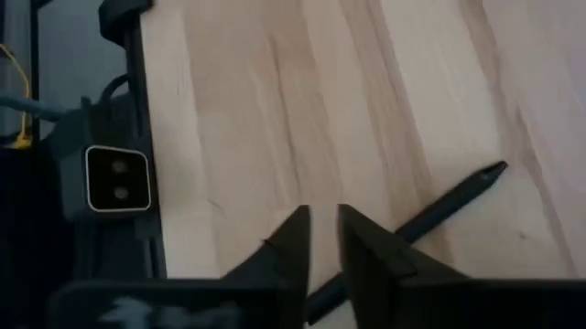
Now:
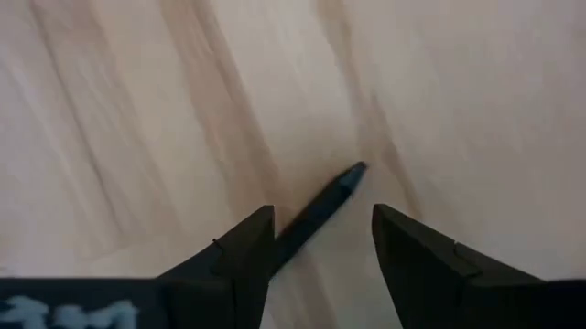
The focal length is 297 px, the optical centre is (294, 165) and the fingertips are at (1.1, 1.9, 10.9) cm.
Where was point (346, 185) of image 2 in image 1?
[485, 179]
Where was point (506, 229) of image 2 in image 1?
out of view
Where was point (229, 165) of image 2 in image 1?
[389, 155]
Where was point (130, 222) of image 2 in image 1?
[308, 188]
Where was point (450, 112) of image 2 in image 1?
out of view
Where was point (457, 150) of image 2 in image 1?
out of view
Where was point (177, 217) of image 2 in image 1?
[343, 189]
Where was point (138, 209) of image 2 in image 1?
[316, 179]
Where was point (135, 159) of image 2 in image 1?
[321, 144]
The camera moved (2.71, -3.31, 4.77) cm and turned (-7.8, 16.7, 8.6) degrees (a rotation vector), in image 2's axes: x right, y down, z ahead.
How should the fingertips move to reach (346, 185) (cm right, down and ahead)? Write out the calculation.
Match in image 1: (485, 179)
Lens distortion: small
Corrected for the turn = (485, 179) rotated by (7.8, -16.7, -8.6) degrees = (378, 120)
Disparity in y = 120 − 185 = -65 px
Pixels from centre = 120 − 165 = -45 px
Depth = (focal length × move down − pixels from centre × move ahead) / disparity = (297 × (-3.31) − (-45) × 4.77) / (-65) = (-983.07 − (-214.65)) / (-65) = -768.42 / (-65) = 11.8 cm
Right of the camera = (x − centre x) × depth / focal length = (346 − 294) × 11.8 / 297 = 2.1 cm
Down from the camera = (y − centre y) × depth / focal length = (185 − 165) × 11.8 / 297 = 0.8 cm
Offset = (right, down, depth) − fingertips = (2.1, 0.8, 11.8) − (1.1, 1.9, 10.9) = (1.0, -1.1, 0.9) cm
Between the fingers? maybe
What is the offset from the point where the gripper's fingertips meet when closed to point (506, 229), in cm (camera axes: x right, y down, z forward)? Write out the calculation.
Match in image 1: out of view, so can't triangulate
Depth by eye ≈ 11.5 cm
Right of the camera = (x − centre x) × depth / focal length = (506 − 294) × 11.5 / 297 = 8.2 cm
Down from the camera = (y − centre y) × depth / focal length = (229 − 165) × 11.5 / 297 = 2.5 cm
Offset = (right, down, depth) − fingertips = (8.2, 2.5, 11.5) − (1.1, 1.9, 10.9) = (7.1, 0.6, 0.6) cm
Between the fingers? no
